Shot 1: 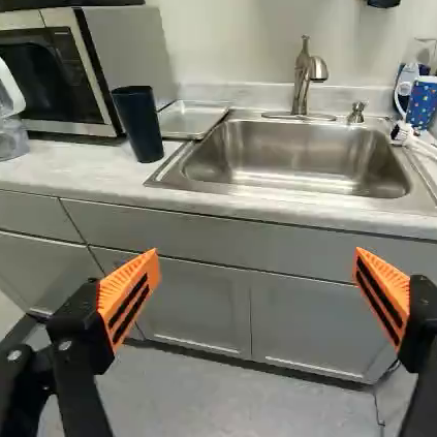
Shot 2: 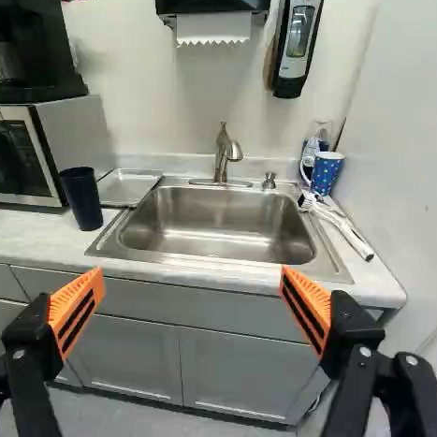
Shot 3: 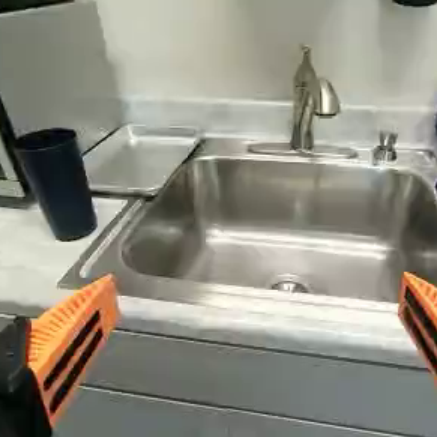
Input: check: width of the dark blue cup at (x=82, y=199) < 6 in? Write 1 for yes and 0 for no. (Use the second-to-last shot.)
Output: 1
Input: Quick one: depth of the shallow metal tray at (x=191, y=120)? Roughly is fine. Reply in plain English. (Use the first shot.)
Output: Estimated at 31 in.
